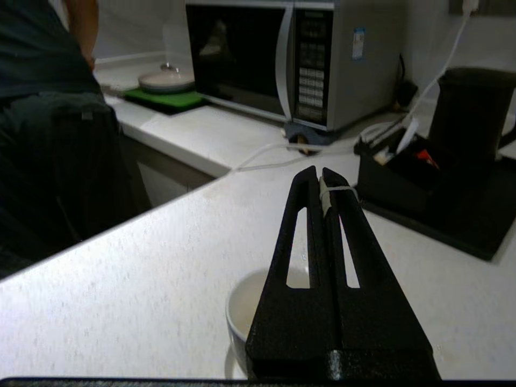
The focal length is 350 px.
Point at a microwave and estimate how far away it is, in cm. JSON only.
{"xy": [296, 58], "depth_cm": 75.3}
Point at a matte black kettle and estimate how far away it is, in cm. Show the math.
Pixel: (475, 89)
Edges: (476, 161), (489, 68)
Span in the image = √((489 - 476)² + (161 - 68)²) = 94 px
Physical span ≈ 16.3 cm
Distance = focal length × physical span / span in the image = 350 × 16.3 / 94 = 60.7 cm
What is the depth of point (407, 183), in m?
0.509
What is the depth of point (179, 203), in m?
0.587
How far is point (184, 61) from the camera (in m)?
1.580
